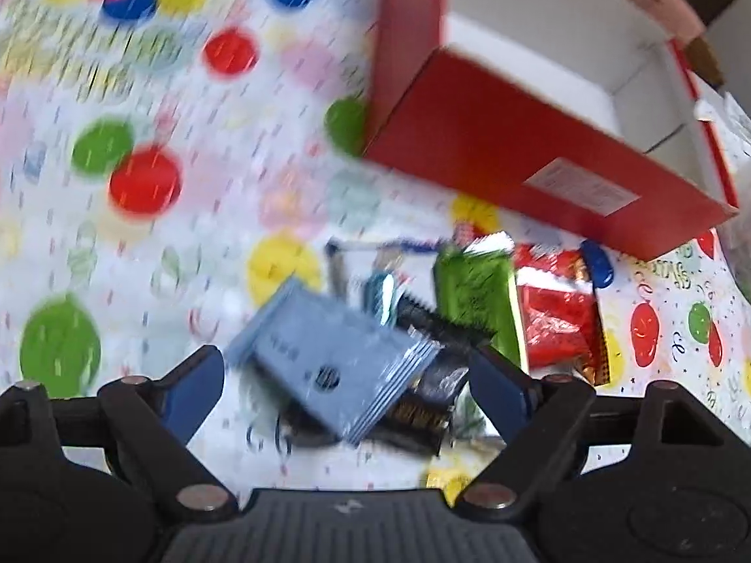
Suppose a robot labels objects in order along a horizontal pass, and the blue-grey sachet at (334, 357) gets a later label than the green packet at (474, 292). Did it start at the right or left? Right
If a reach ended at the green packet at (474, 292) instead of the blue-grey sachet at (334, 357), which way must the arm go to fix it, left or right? Left
